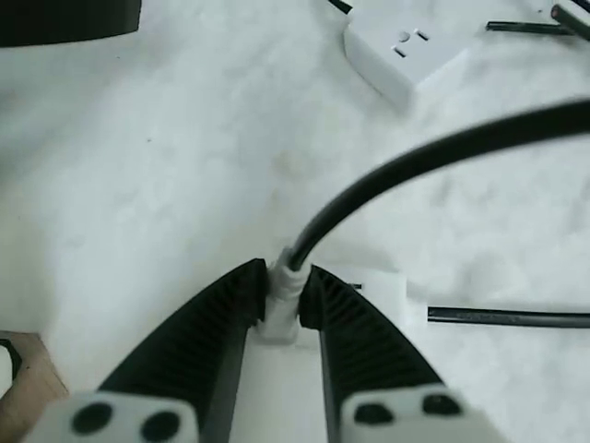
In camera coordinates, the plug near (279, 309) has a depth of 13.0cm.
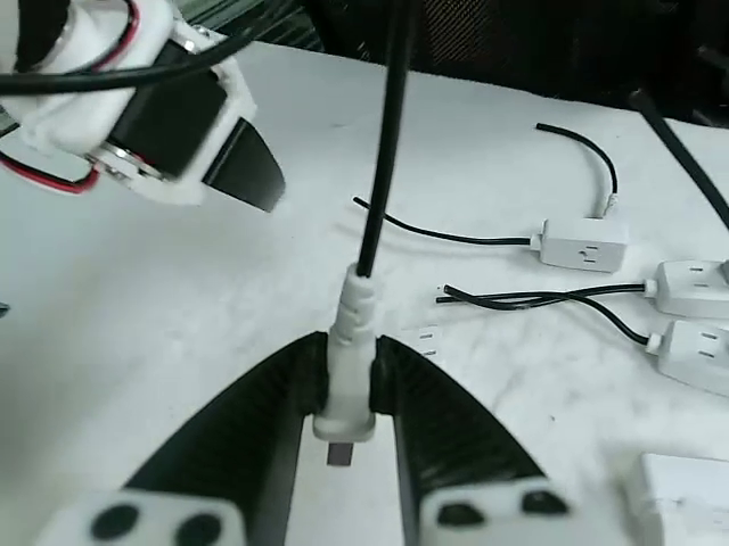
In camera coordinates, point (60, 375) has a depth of 34.6cm.
